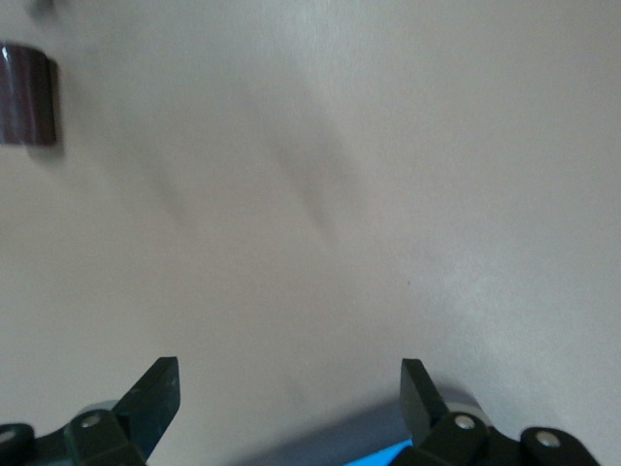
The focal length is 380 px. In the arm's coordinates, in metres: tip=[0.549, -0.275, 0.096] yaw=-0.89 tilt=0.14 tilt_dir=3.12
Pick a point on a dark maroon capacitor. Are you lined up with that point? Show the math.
Dark maroon capacitor: pixel (26, 109)
Spot straight below the gripper: (312, 296)
Offset right in the image: about -0.179 m
Offset up in the image: about 0.131 m
Image right, in the arm's axes = (cos(yaw), sin(yaw)) = (cos(-0.89), sin(-0.89)) = (0.629, -0.777)
Image up, in the arm's axes = (-sin(yaw), cos(yaw)) = (0.777, 0.629)
Move = offset right * image right + offset up * image up = -0.179 * (0.629, -0.777) + 0.131 * (0.777, 0.629) = (-0.011, 0.221) m
New position = tip + move = (0.549, -0.275) + (-0.011, 0.221) = (0.538, -0.054) m
Distance to move = sqrt((-0.011)^2 + 0.221^2) = 0.221 m
Lined up (within 0.02 m)? 0.221 >= 0.02, so no
